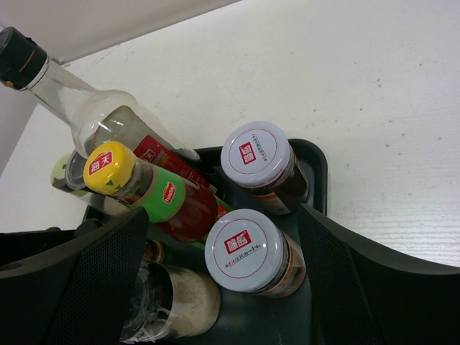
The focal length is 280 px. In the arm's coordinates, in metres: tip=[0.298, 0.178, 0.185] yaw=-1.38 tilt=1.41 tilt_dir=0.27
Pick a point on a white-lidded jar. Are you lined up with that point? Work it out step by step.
White-lidded jar: pixel (251, 256)
Going straight down, the gripper lands at: (267, 245)
Gap right in the picture ≈ -0.013 m
Gap up in the picture ≈ -0.007 m
Picture right, in the arm's axes = (cos(yaw), sin(yaw)) = (cos(-1.38), sin(-1.38)) = (0.190, -0.982)
Picture up, in the arm's axes = (-sin(yaw), cos(yaw)) = (0.982, 0.190)
Move = gap right × picture right + gap up × picture up = -0.013 × (0.190, -0.982) + (-0.007) × (0.982, 0.190) = (-0.009, 0.011) m
New position = tip + move = (0.298, 0.178) + (-0.009, 0.011) = (0.289, 0.189) m
Length of the move = √((-0.009)² + 0.011²) = 0.014 m
Lined up (within 0.02 m)? 0.014 < 0.02, so yes
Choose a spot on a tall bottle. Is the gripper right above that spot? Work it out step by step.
Tall bottle: pixel (99, 116)
Going straight down, the gripper lands at: (267, 245)
Gap right in the picture ≈ -0.092 m
Gap up in the picture ≈ 0.085 m
Picture right, in the arm's axes = (cos(yaw), sin(yaw)) = (cos(-1.38), sin(-1.38)) = (0.190, -0.982)
Picture up, in the arm's axes = (-sin(yaw), cos(yaw)) = (0.982, 0.190)
Move = gap right × picture right + gap up × picture up = -0.092 × (0.190, -0.982) + 0.085 × (0.982, 0.190) = (0.066, 0.106) m
New position = tip + move = (0.298, 0.178) + (0.066, 0.106) = (0.364, 0.284) m
Length of the move = √(0.066² + 0.106²) = 0.125 m
Lined up (within 0.02 m)? 0.125 ≥ 0.02, so no
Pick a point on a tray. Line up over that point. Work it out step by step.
Tray: pixel (251, 319)
Going straight down, the gripper lands at: (267, 245)
Gap right in the picture ≈ -0.054 m
Gap up in the picture ≈ -0.043 m
Picture right, in the arm's axes = (cos(yaw), sin(yaw)) = (cos(-1.38), sin(-1.38)) = (0.190, -0.982)
Picture up, in the arm's axes = (-sin(yaw), cos(yaw)) = (0.982, 0.190)
Move = gap right × picture right + gap up × picture up = -0.054 × (0.190, -0.982) + (-0.043) × (0.982, 0.190) = (-0.052, 0.045) m
New position = tip + move = (0.298, 0.178) + (-0.052, 0.045) = (0.246, 0.223) m
Length of the move = √((-0.052)² + 0.045²) = 0.069 m
Lined up before moving (within 0.02 m)? 0.069 ≥ 0.02, so no
